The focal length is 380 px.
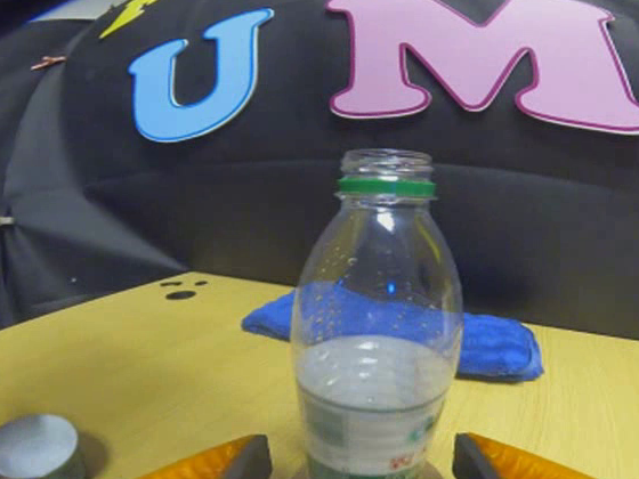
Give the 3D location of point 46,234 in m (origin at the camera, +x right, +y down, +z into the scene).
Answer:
(-0.647, -0.071, 0.727)

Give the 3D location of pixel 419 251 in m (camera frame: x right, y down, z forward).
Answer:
(0.035, 0.004, 0.129)

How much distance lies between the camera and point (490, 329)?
1.101ft

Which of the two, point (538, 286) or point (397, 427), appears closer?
point (397, 427)

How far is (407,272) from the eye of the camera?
0.417 feet

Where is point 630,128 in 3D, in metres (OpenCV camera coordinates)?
(0.348, -0.187, 0.316)

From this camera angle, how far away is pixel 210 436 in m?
0.217

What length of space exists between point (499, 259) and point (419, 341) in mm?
375

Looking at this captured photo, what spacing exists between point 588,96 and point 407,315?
0.422m

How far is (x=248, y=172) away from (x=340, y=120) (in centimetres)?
17.8

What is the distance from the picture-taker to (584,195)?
37.3cm

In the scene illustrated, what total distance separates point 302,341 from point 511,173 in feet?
1.276

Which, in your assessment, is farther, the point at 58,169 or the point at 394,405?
the point at 58,169

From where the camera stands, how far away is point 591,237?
380 millimetres

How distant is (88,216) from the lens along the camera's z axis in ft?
2.440

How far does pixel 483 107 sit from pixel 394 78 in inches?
4.66

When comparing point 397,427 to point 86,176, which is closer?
point 397,427

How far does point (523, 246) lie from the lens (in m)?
0.428

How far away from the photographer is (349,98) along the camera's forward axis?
47.5 centimetres

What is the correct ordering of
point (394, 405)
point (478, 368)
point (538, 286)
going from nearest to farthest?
point (394, 405)
point (478, 368)
point (538, 286)

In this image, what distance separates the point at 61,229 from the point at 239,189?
0.488m

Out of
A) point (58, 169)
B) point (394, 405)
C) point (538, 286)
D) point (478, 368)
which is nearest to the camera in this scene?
point (394, 405)

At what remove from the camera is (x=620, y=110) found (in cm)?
31.7
